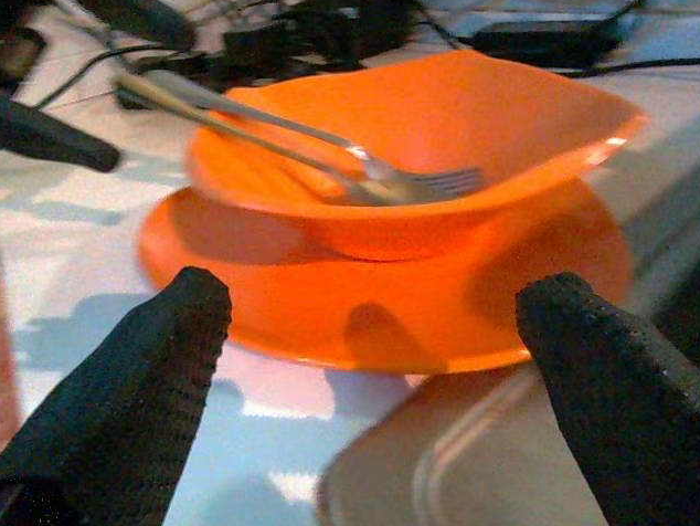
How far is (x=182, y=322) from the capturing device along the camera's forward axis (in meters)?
0.075

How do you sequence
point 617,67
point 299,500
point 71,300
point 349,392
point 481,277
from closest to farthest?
point 299,500 < point 349,392 < point 481,277 < point 71,300 < point 617,67

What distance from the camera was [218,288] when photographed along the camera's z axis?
0.092m

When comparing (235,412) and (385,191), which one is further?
(385,191)

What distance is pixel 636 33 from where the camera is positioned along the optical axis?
400 millimetres

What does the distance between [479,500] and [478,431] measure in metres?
0.021

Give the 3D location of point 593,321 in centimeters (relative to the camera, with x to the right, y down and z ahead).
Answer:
(4.2, 1.0, 7.6)

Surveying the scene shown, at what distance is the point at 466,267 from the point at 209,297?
0.451 feet

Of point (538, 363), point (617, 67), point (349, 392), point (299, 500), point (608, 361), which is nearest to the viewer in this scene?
point (608, 361)

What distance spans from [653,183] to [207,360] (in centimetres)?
26.4

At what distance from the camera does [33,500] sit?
0.050m

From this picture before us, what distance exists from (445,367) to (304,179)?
136 millimetres

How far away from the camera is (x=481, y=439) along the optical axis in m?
0.136

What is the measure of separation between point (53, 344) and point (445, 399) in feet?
0.575

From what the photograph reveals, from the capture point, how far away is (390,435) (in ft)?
0.461

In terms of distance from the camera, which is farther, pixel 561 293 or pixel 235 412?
pixel 235 412

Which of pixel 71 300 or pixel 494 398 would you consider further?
pixel 71 300

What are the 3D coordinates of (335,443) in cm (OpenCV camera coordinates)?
(-0.5, 5.8, 14.4)

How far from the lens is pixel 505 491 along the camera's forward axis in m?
0.123

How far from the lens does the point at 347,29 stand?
518mm

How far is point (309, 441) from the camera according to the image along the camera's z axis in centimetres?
14.6

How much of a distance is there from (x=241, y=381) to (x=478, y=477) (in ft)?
0.294

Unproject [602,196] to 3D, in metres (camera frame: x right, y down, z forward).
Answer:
(0.139, -0.037, 0.241)
